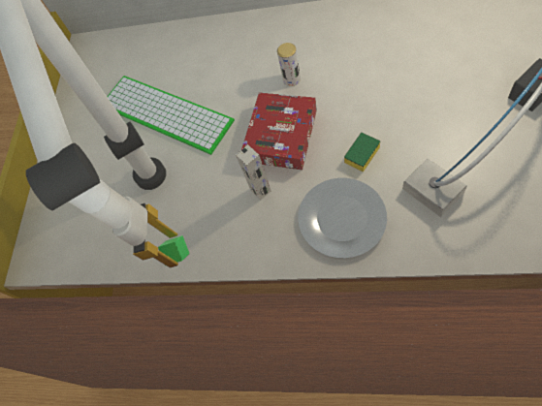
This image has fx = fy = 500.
Which is at a greater distance from the camera, the spot at (169,45) or the sponge near (362,151)?
spot at (169,45)
Which is at a greater distance from the camera, the keyboard near (170,114) or the plate near (342,217)?
keyboard
Which is at a greater distance from the camera, the spot at (40,136) or the spot at (140,141)?
spot at (140,141)
I need to know: is the can near (289,64) over 0.8 metres from the camera? Answer yes or no.
Yes
Where along the depth axis is the spot at (71,319), counting from the camera (metres)? A rough figure will do. Leave out the unit.
0.8
What depth would a depth sensor at the camera report for the spot at (362,152) (metres)? A rough figure will do. Leave out the unit.
1.3
